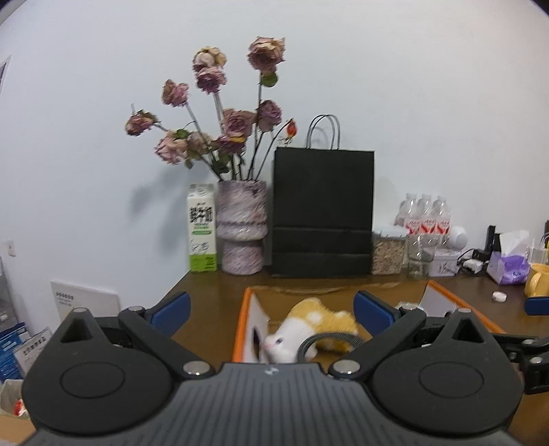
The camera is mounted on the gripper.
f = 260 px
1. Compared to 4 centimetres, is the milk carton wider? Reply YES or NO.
YES.
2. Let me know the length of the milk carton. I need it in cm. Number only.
23.5
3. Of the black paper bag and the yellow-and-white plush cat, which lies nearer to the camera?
yellow-and-white plush cat
